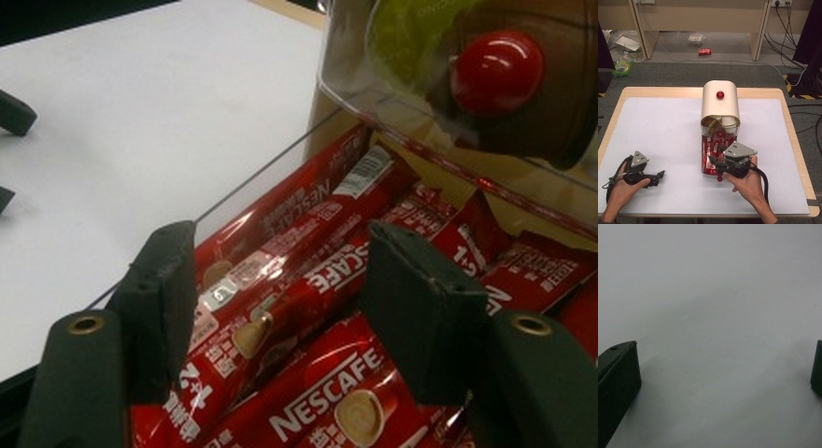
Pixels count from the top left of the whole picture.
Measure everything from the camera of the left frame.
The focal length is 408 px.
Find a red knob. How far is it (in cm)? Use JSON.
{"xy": [498, 73], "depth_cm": 8.3}
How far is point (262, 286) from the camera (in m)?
0.142
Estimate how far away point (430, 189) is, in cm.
16.9
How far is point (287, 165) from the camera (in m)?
0.285
